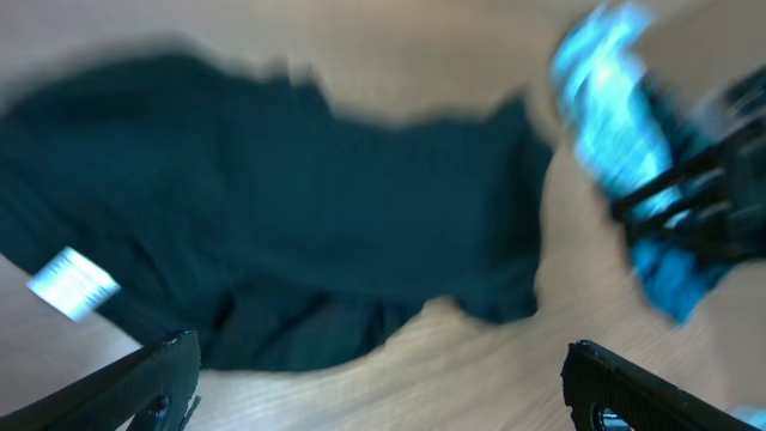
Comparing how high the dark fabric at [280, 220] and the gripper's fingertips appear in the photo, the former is higher.
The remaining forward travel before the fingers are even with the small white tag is 12.9 cm.
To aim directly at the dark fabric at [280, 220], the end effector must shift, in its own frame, down.
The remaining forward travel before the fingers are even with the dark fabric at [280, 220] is 20.3 cm.
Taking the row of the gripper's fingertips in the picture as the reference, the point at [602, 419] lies below it.
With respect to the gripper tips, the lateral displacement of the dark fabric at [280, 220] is 8.2 cm left.
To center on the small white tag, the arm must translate left.
